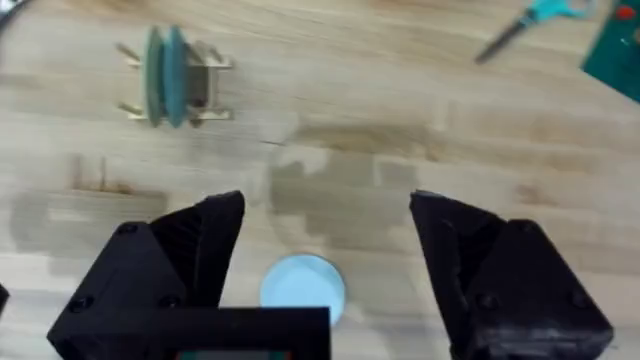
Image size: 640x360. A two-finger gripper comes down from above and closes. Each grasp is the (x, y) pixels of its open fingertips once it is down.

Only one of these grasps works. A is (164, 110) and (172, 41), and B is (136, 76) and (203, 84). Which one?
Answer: B

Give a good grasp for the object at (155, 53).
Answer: [[139, 96], [196, 56]]

